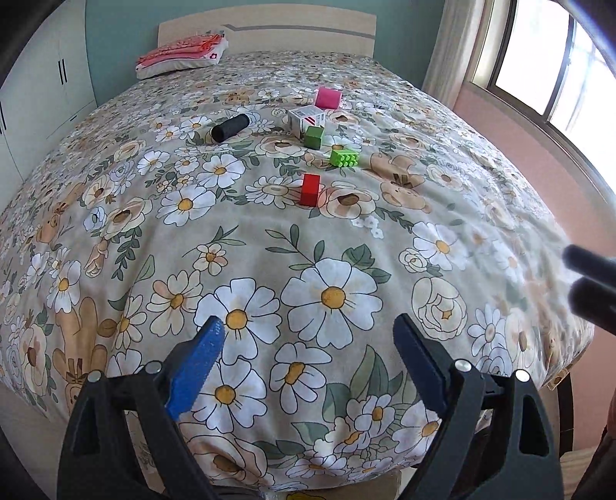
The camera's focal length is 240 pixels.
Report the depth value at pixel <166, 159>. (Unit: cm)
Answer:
It's roughly 31.8 centimeters from the lens.
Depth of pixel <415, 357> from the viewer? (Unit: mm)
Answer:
Maybe 86 millimeters.
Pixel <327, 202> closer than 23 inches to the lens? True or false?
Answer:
true
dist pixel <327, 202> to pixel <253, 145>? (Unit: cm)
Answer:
About 18.6 centimeters, straight-line.
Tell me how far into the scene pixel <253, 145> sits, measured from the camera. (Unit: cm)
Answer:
I'd estimate 36.0 centimeters.
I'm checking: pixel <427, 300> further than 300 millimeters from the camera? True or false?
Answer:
false
